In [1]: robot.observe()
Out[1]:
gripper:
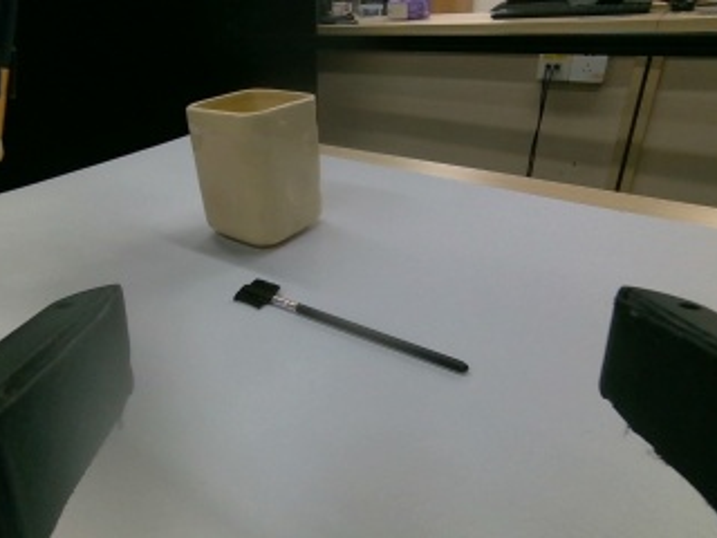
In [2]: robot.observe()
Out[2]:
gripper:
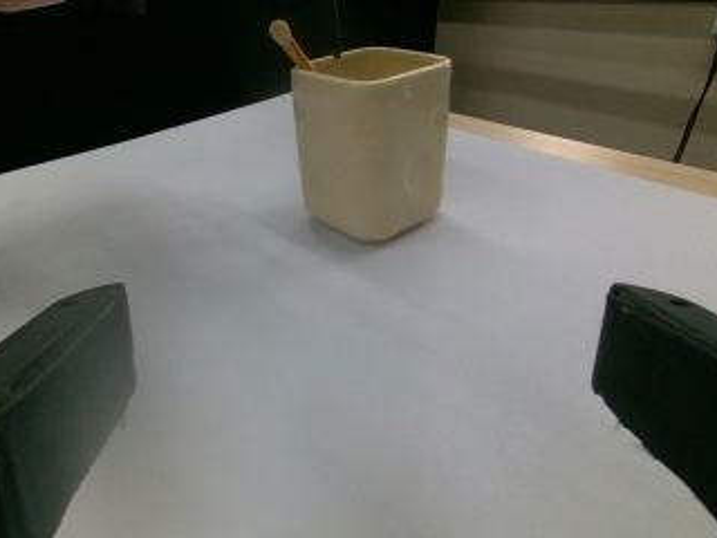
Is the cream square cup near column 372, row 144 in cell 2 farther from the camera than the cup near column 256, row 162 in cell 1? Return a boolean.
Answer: False
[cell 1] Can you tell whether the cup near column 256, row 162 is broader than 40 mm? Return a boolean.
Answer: True
